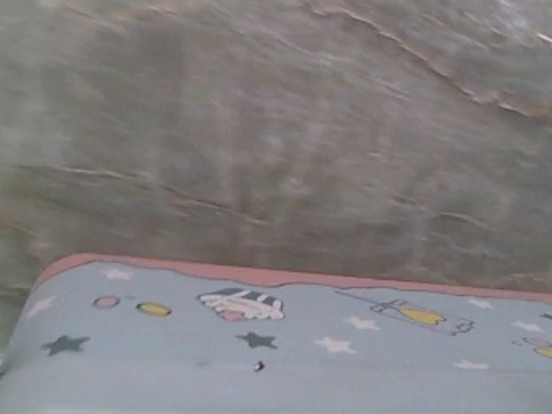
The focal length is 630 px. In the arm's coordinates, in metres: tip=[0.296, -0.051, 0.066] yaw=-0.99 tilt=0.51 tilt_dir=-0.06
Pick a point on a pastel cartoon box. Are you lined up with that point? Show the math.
Pastel cartoon box: pixel (157, 378)
Spot straight below the gripper: (300, 347)
Offset right in the picture ~ -0.022 m
Offset up in the picture ~ 0.003 m
Picture right, in the arm's axes = (cos(yaw), sin(yaw)) = (cos(-0.99), sin(-0.99)) = (0.549, -0.836)
Picture up, in the arm's axes = (-sin(yaw), cos(yaw)) = (0.836, 0.549)
Move = offset right * picture right + offset up * picture up = -0.022 * (0.549, -0.836) + 0.003 * (0.836, 0.549) = (-0.010, 0.020) m
Goal = tip + move = (0.296, -0.051) + (-0.010, 0.020) = (0.286, -0.031) m
Distance to move = sqrt((-0.010)**2 + 0.020**2) = 0.022 m
Lined up (within 0.02 m)? 0.022 >= 0.02, so no
